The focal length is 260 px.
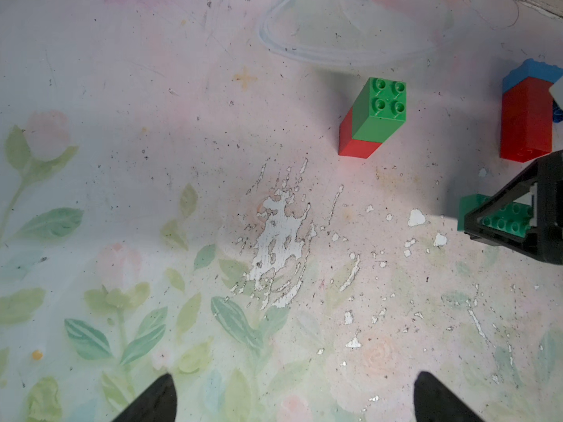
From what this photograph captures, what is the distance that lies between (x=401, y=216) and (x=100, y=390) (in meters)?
0.32

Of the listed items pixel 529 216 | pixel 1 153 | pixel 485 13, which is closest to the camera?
pixel 529 216

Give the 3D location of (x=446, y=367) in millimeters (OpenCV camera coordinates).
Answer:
(173, 154, 258)

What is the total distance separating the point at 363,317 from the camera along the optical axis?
259 millimetres

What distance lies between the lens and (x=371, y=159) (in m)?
0.29

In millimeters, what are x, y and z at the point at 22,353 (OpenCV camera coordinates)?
(-221, 114, 230)

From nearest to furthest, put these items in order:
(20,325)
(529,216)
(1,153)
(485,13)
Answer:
1. (529,216)
2. (20,325)
3. (1,153)
4. (485,13)

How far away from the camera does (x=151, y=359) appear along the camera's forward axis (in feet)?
0.78

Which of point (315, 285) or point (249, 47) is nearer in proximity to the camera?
point (315, 285)

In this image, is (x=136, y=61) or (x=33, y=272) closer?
(x=33, y=272)

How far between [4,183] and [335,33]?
14.06 inches

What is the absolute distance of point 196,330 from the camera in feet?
0.80

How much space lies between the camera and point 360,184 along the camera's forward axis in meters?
0.28

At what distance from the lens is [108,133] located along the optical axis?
27.1 centimetres

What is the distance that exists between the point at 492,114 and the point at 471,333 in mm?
241

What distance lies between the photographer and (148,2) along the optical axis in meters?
0.30

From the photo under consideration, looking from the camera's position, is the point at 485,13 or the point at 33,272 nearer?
the point at 33,272

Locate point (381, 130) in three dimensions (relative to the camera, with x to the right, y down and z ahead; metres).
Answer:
(0.087, -0.064, 0.228)

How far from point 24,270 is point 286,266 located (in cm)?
23.3

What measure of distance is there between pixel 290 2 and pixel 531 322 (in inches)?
17.02

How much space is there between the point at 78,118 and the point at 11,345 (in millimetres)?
198

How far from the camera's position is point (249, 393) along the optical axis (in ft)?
0.78

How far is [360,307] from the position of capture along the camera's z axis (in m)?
0.26
